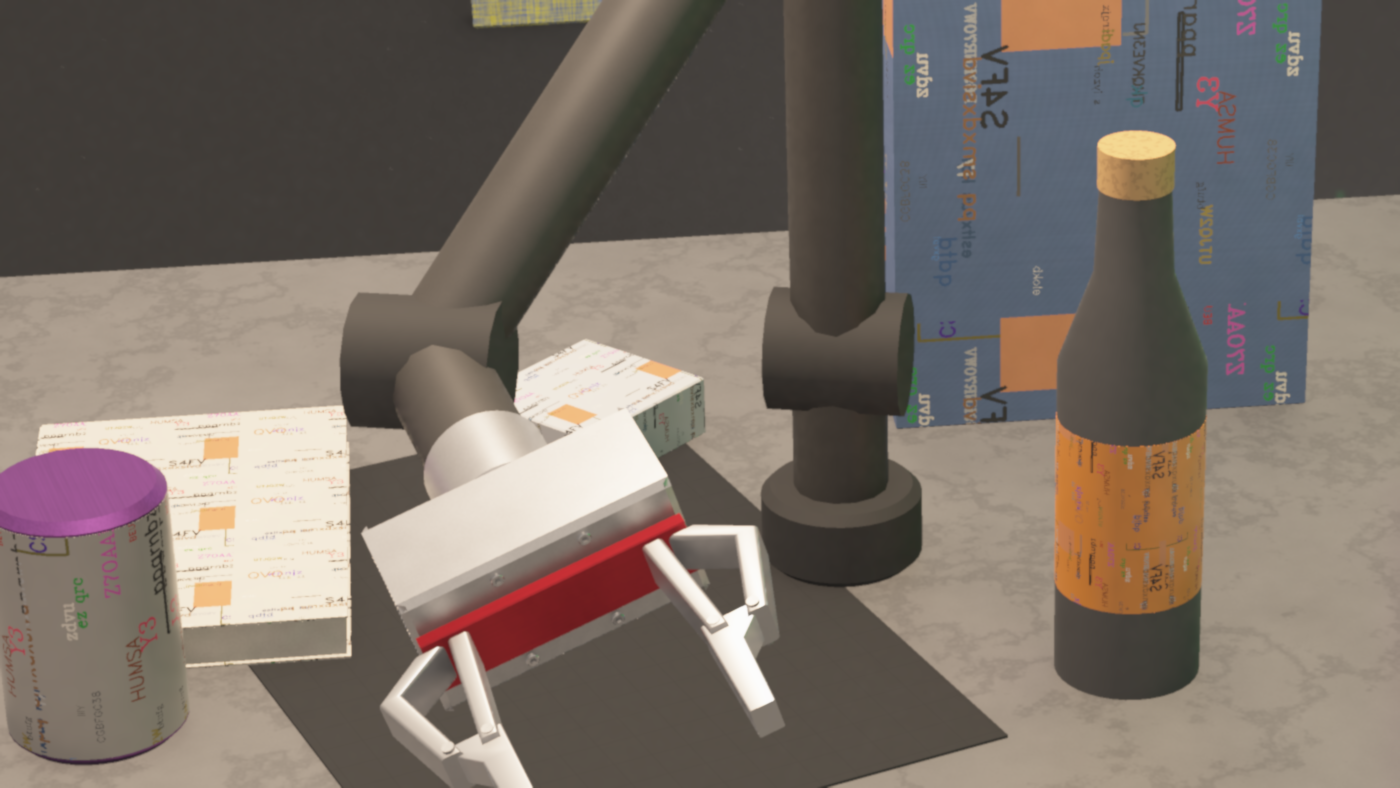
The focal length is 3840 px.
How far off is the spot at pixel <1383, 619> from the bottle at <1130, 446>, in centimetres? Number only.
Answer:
17
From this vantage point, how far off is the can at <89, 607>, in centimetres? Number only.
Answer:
151
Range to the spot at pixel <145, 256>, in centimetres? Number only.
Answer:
368
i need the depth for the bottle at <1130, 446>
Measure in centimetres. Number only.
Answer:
152
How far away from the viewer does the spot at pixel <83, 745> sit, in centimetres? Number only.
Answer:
153
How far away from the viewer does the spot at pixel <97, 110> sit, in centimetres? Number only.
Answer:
404
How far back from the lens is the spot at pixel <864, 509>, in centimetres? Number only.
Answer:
165
